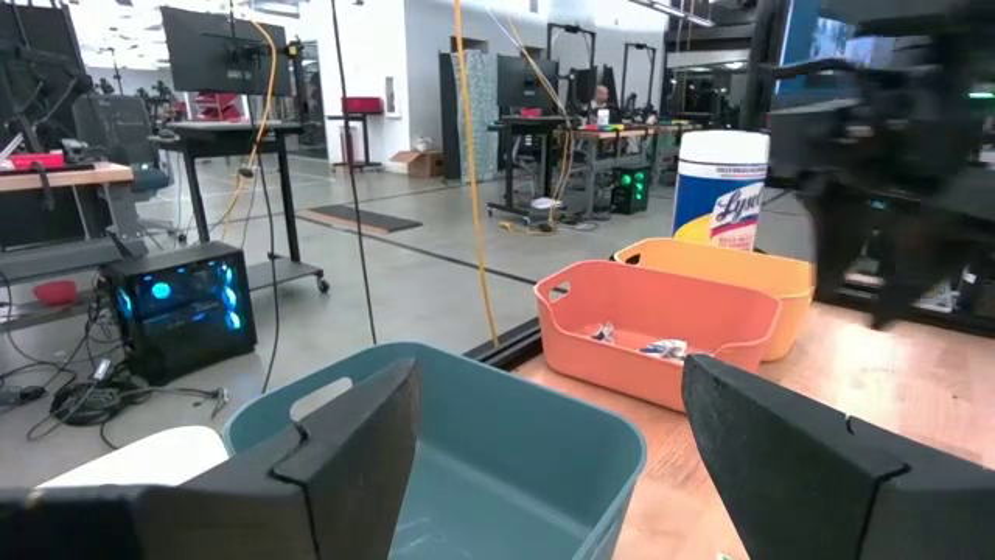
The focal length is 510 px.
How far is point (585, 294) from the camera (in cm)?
55.9
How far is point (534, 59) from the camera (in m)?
4.264
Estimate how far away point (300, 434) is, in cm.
7.0
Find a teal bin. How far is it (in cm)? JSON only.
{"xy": [526, 469], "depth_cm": 31.6}
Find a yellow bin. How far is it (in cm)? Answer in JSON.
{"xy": [779, 277], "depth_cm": 56.2}
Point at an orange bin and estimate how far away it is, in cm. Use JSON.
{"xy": [658, 305], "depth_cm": 53.5}
